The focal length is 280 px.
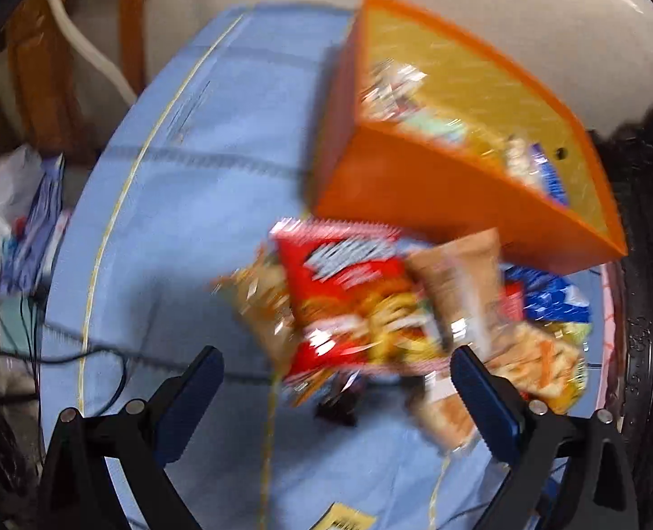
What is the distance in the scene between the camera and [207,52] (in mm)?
230

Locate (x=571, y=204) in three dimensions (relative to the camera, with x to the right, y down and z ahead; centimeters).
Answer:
(32.3, -8.4, 25.4)

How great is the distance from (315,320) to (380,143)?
90mm

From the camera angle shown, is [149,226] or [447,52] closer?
[149,226]

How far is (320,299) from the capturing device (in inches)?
5.77

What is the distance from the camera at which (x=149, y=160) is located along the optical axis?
0.621 ft

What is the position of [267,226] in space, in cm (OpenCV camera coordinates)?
(-4.3, -2.8, 20.1)

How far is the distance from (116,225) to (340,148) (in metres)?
0.181

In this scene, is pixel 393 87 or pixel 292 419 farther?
pixel 393 87

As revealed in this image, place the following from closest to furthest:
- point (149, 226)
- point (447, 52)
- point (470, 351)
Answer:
point (470, 351) < point (149, 226) < point (447, 52)

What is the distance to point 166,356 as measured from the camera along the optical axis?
16.1 cm

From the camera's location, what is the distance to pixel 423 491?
0.560 ft

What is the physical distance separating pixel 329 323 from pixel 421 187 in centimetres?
8.5

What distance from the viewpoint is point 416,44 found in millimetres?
212

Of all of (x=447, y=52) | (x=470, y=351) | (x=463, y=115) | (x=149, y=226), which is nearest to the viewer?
(x=470, y=351)

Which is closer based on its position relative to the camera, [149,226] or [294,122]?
[149,226]

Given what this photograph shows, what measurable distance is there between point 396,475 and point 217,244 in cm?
22.8

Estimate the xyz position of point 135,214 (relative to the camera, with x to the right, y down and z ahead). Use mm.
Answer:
(-150, -41, 178)

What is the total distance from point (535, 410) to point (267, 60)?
35.6 centimetres

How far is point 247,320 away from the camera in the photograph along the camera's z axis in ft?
0.534

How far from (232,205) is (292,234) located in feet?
0.204

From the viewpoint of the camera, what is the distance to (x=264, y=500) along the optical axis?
0.147m

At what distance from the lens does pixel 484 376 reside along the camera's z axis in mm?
77
